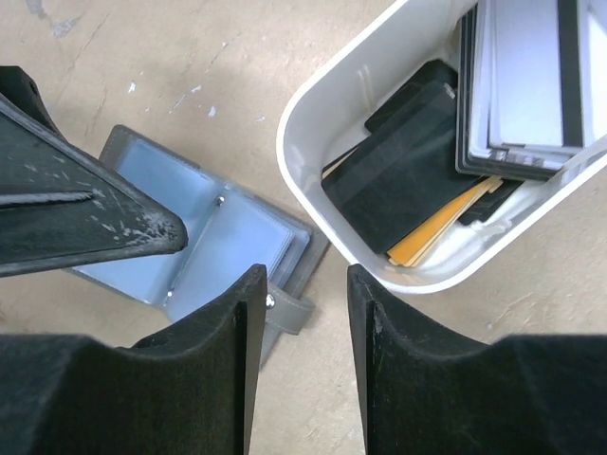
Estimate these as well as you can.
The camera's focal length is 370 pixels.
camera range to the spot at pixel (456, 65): 22 cm
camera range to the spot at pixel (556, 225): 20 cm
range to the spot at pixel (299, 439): 24 cm
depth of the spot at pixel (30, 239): 12 cm
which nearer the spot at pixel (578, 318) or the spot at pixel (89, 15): the spot at pixel (578, 318)
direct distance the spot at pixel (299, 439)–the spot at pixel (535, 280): 17 cm
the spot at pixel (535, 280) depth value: 21 cm
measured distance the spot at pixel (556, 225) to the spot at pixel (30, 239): 24 cm
